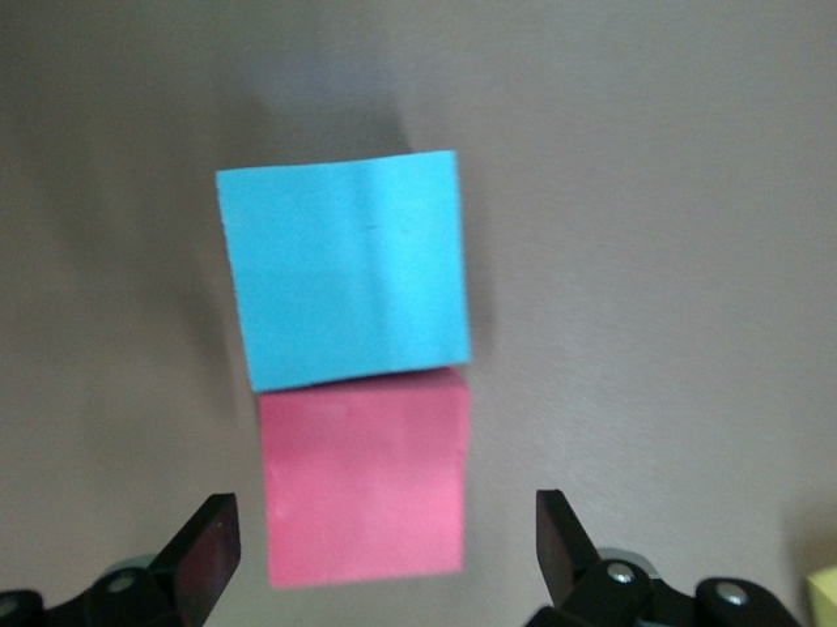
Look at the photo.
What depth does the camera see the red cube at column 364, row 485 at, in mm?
147
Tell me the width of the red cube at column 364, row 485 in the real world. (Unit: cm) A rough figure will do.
6
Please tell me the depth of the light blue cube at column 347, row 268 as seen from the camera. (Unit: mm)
134
